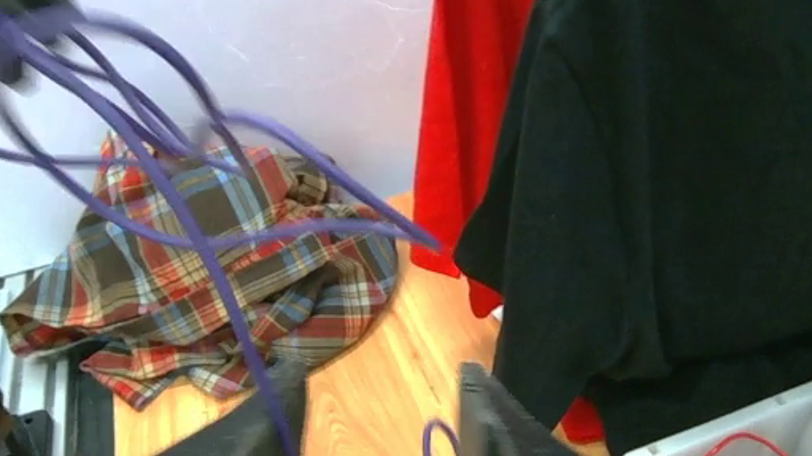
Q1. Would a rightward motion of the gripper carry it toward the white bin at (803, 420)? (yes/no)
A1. Yes.

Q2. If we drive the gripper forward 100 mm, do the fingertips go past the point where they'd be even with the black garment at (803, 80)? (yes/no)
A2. No.

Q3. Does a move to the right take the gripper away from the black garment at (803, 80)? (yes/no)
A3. No.

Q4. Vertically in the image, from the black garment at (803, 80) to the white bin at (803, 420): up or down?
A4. Down.

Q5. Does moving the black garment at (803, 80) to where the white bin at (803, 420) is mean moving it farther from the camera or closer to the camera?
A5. Farther.

